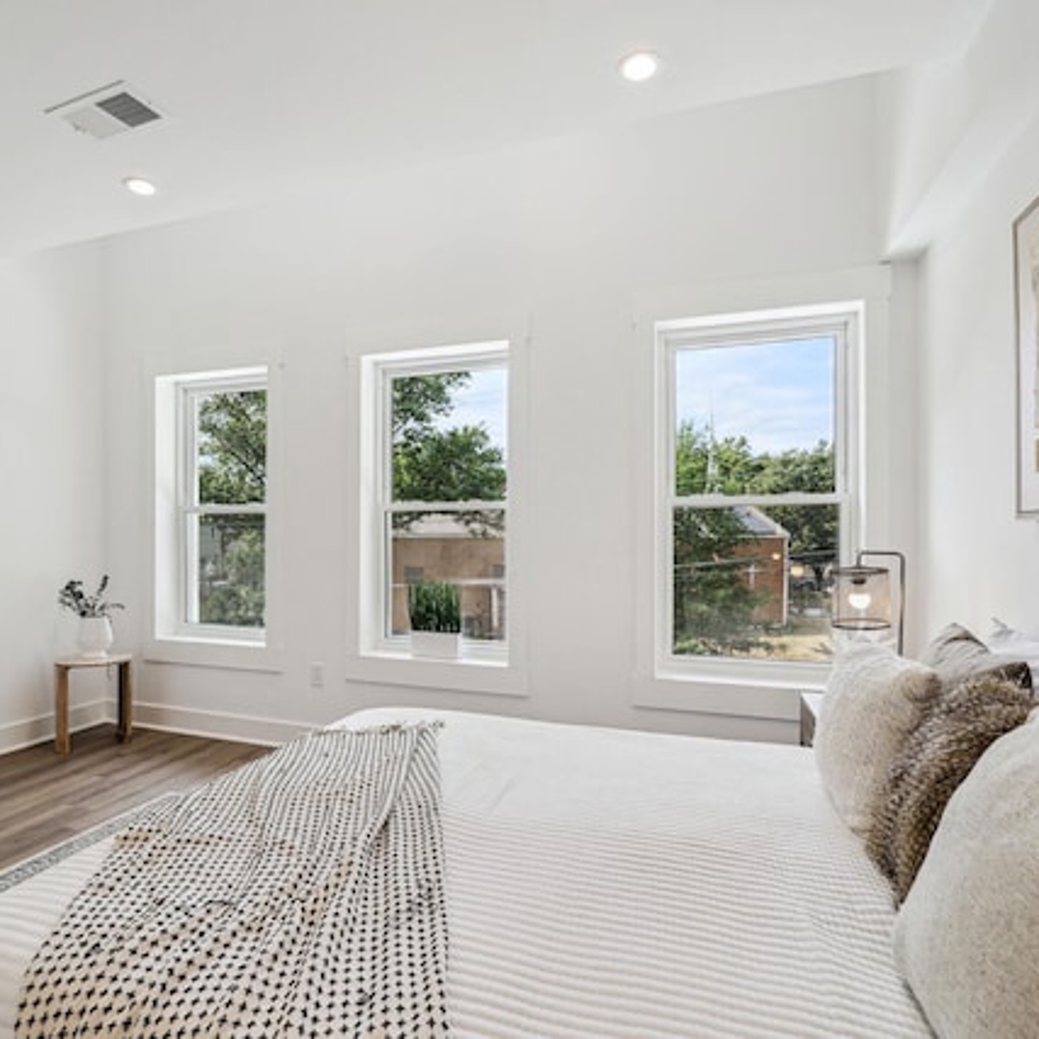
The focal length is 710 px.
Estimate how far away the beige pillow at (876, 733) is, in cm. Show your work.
Endpoints: (925, 665), (847, 829)
Actual span ≈ 36.7 cm
Apparent span = √((925 - 847)² + (829 - 665)²) = 182 px
Distance from the camera = focal length × actual span / apparent span = 710 × 36.7 / 182 = 143.2 cm
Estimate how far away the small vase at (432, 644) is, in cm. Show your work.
Endpoints: (410, 644), (461, 647)
Actual span ≈ 26.3 cm
Apparent span = √((461 - 410)² + (647 - 644)²) = 51 px
Distance from the camera = focal length × actual span / apparent span = 710 × 26.3 / 51 = 366.1 cm
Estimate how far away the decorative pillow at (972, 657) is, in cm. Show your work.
Endpoints: (936, 636), (1031, 690)
Actual span ≈ 22.6 cm
Apparent span = √((1031 - 936)² + (690 - 636)²) = 109 px
Distance from the camera = focal length × actual span / apparent span = 710 × 22.6 / 109 = 147.2 cm
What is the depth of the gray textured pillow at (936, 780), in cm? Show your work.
Endpoints: (1018, 662), (877, 869)
Actual span ≈ 41.6 cm
Apparent span = √((1018 - 877)² + (869 - 662)²) = 250 px
Distance from the camera = focal length × actual span / apparent span = 710 × 41.6 / 250 = 118.1 cm
